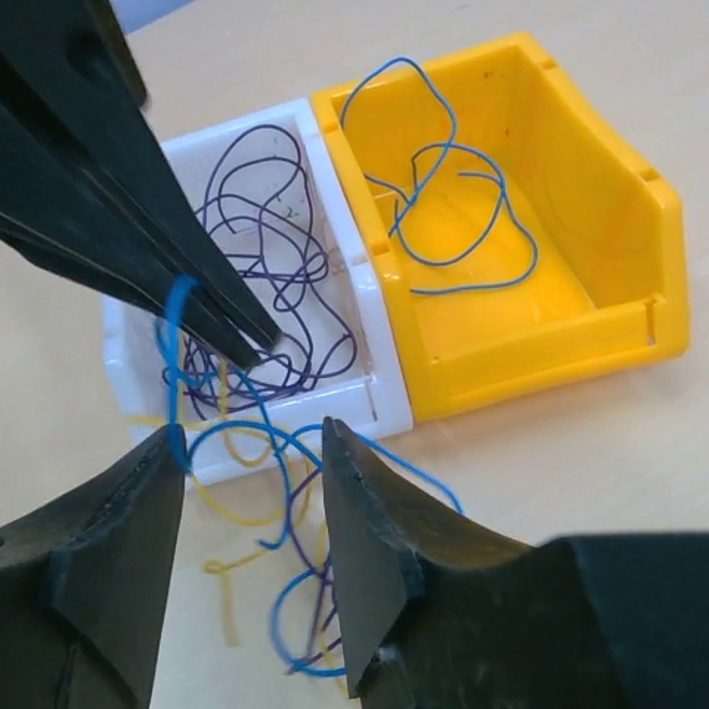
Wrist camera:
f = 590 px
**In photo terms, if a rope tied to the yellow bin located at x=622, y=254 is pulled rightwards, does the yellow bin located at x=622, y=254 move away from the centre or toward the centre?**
Away from the centre.

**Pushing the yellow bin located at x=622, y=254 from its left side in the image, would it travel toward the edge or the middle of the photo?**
The edge.

